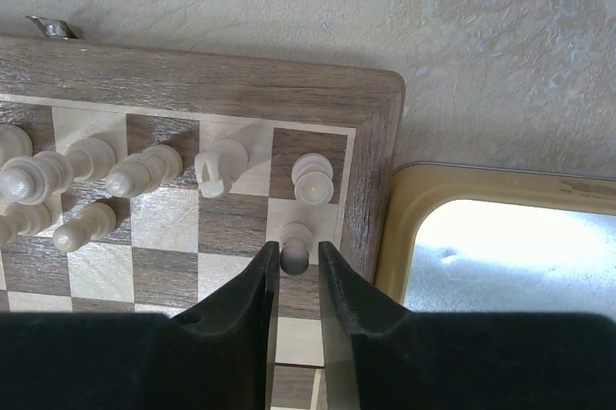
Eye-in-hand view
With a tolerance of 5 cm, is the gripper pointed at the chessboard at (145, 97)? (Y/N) N
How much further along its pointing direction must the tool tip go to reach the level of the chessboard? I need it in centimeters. 5
